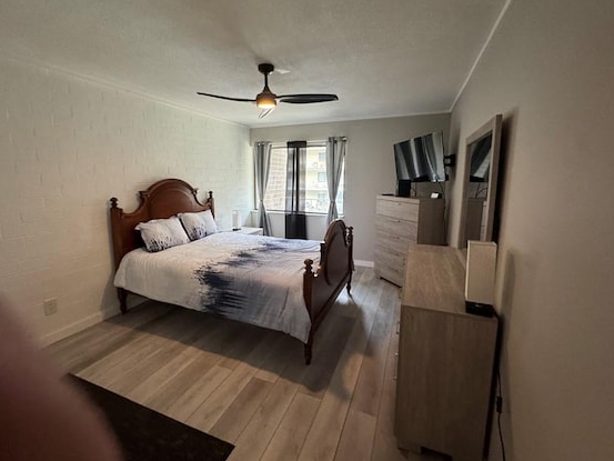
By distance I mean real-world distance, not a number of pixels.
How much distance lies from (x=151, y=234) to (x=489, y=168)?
2.94m

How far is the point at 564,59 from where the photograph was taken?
999mm

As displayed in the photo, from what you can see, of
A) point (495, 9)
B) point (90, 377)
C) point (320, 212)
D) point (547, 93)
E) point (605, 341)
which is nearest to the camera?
point (605, 341)

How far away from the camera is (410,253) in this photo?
2.52m

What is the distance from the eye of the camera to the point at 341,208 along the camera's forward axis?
4.86 meters

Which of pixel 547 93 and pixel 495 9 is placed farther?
pixel 495 9

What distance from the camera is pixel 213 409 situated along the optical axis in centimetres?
193

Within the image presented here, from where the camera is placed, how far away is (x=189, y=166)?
392 cm

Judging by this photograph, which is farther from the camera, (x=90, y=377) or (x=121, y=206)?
(x=121, y=206)

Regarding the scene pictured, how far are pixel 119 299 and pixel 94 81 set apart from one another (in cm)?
211

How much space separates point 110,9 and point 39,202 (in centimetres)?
168

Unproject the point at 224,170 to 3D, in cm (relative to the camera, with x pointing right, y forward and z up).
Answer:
(-129, 464, 95)

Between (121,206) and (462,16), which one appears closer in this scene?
(462,16)

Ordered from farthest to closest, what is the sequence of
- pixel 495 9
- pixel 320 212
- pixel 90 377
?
pixel 320 212
pixel 90 377
pixel 495 9

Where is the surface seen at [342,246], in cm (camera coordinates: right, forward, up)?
(37, 329, -16)

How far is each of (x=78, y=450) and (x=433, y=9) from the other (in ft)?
7.04

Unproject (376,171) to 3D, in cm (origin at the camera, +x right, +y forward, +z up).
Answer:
(102, 453, 88)

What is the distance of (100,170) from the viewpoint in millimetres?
2788

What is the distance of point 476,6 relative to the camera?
5.29 feet

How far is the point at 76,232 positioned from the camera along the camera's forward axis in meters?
2.64

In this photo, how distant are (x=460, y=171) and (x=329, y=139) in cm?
224

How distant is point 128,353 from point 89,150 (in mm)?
1839

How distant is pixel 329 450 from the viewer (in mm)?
1691
